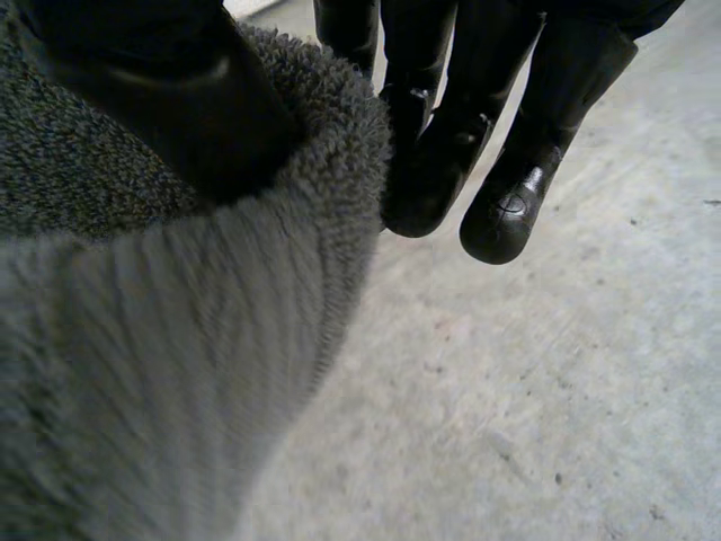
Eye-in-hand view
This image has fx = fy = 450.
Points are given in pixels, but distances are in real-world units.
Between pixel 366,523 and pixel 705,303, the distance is 0.534 m.
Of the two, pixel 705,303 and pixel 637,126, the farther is pixel 637,126.
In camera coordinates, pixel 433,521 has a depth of 0.498 m.
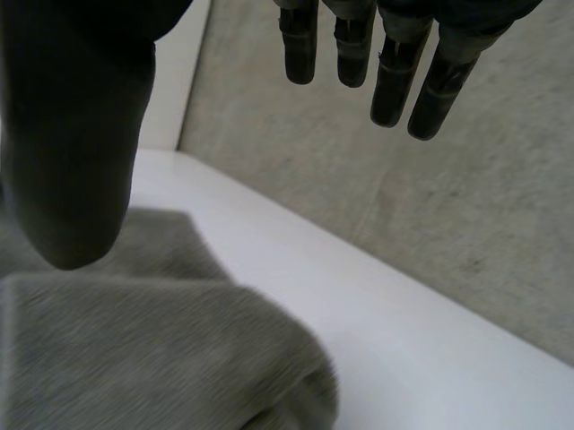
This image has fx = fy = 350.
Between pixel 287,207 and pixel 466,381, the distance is 0.485 m.
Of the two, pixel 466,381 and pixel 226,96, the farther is pixel 226,96.
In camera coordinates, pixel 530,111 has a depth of 0.522 m.
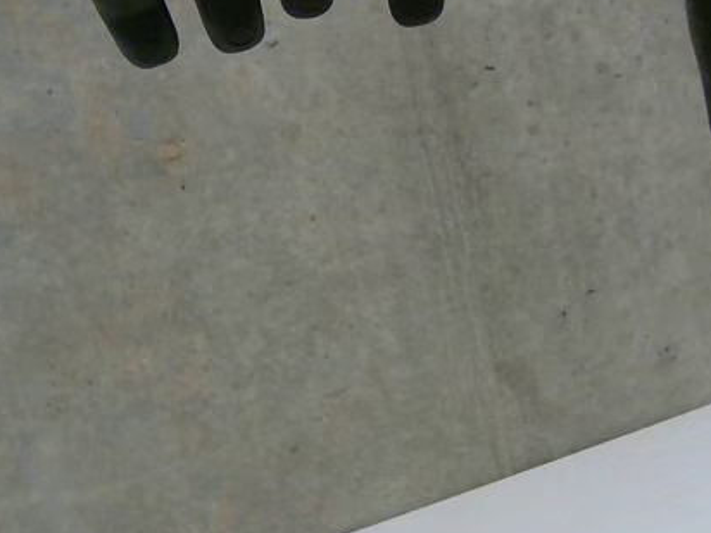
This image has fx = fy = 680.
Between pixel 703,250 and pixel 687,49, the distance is 0.230 m.
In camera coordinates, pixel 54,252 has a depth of 0.644 m.
